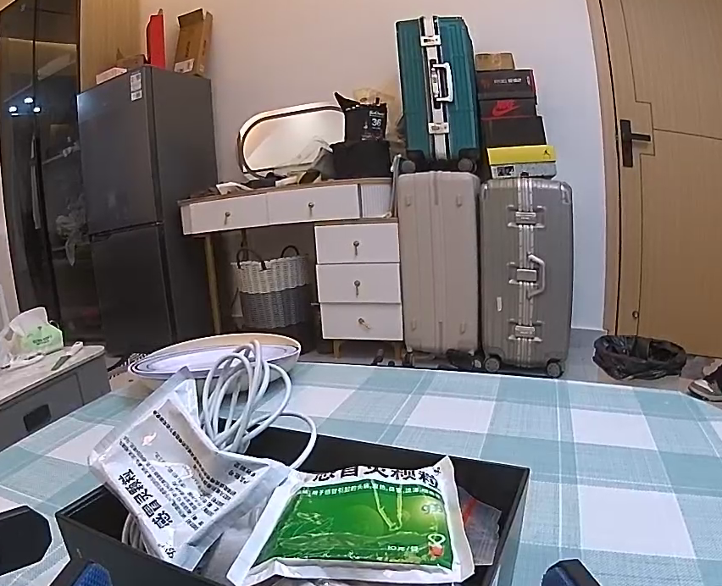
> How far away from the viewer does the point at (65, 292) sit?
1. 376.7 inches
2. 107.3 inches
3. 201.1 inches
2.
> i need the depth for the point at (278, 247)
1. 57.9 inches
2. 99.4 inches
2.
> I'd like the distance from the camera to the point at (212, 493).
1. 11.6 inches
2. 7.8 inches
2.
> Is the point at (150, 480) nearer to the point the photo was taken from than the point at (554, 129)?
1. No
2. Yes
2.
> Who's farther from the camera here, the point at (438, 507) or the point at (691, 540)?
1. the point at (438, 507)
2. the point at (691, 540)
2.
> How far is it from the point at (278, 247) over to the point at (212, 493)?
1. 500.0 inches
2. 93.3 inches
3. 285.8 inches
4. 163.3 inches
2.
